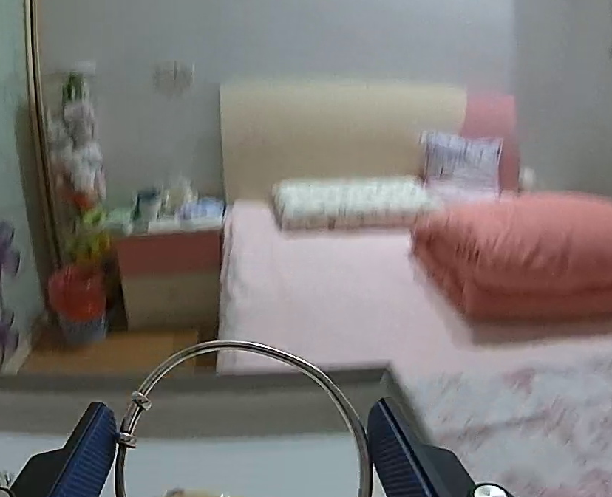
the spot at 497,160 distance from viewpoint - 2.095 metres
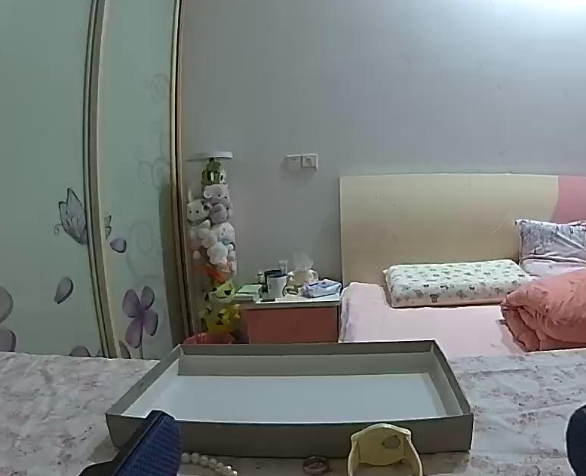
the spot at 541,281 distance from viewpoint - 1.378 metres
